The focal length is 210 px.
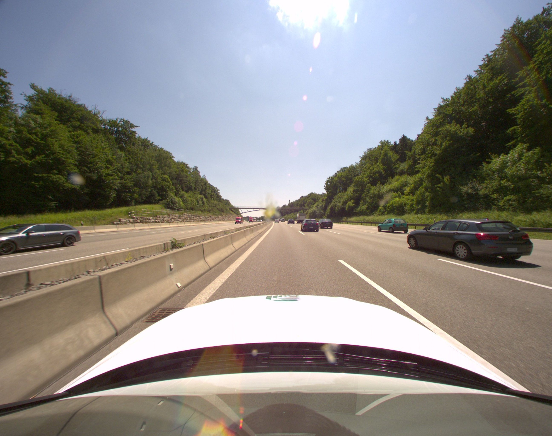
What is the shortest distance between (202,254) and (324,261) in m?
4.03

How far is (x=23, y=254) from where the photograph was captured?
1000 cm

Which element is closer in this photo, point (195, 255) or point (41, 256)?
point (195, 255)

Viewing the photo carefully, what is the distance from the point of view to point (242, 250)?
10042 millimetres

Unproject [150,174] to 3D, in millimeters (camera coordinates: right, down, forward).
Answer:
(-36034, -11688, 57619)

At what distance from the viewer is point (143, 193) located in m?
52.3

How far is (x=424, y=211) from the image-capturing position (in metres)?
33.8

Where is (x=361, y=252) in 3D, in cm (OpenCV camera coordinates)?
(357, 153, 904)

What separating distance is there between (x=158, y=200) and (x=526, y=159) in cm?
7911

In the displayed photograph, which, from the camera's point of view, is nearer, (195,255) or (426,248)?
(195,255)

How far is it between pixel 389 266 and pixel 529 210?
79.4 ft

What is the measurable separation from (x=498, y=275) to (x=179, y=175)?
8823 centimetres

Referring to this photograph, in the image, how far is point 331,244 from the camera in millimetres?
11703

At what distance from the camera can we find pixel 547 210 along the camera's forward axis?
17.8 m

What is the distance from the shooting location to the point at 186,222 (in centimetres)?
5951

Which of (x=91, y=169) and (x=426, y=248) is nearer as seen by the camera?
(x=426, y=248)

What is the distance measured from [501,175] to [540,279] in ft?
89.4

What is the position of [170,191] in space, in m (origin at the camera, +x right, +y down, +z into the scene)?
(-36.78, -8.37, 69.73)

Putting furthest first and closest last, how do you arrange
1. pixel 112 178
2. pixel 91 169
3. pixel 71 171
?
pixel 112 178 → pixel 91 169 → pixel 71 171

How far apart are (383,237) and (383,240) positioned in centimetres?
174

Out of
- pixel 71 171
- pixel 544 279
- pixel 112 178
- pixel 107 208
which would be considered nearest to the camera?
pixel 544 279

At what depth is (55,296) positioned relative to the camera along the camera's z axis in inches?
85.9

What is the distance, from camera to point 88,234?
13706mm
